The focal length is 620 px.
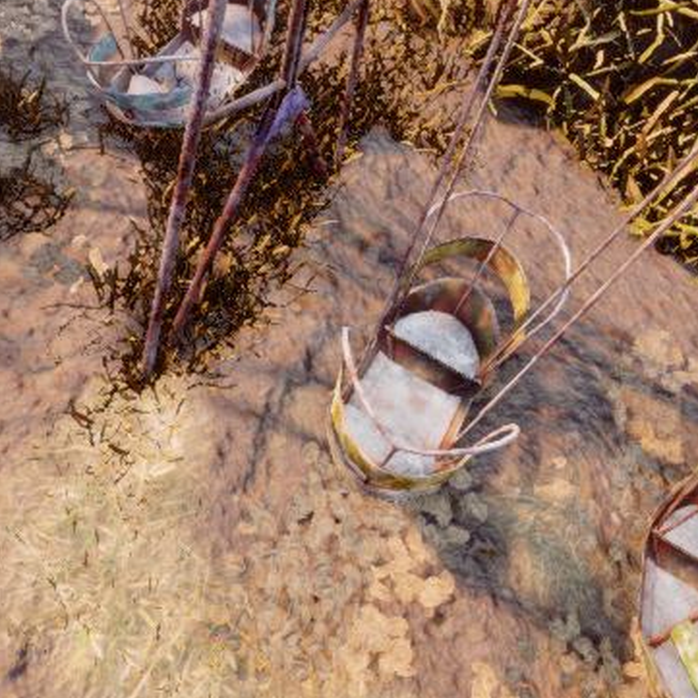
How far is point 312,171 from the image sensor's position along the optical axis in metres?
6.06

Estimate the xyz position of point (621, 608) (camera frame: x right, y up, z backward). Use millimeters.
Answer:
(2185, -2064, -5193)

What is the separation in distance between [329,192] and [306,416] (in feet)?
7.35

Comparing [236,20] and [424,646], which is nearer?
[424,646]

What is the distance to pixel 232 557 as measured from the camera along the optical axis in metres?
4.12

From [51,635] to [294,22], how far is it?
12.7 ft

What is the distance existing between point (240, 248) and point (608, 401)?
365 cm

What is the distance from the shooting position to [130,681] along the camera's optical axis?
3.65 meters

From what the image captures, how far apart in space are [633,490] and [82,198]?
5.67m

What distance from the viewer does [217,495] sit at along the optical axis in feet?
14.1

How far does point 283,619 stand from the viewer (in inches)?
162

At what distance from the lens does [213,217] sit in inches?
206

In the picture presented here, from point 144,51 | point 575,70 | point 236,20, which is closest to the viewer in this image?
point 236,20

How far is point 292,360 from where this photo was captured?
5.07 m

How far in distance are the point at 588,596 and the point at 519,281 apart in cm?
249

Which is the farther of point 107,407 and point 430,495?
point 430,495

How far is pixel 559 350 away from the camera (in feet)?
19.4

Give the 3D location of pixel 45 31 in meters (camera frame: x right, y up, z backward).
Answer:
(-3.51, 3.67, -6.82)

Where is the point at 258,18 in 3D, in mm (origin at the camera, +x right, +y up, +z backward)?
(-974, 3536, -6351)

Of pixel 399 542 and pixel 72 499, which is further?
pixel 399 542

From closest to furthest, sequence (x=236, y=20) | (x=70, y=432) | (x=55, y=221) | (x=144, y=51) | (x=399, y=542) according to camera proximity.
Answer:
(x=70, y=432) → (x=399, y=542) → (x=55, y=221) → (x=236, y=20) → (x=144, y=51)

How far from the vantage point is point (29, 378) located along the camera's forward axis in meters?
4.56

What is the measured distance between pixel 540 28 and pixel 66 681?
8.11 metres
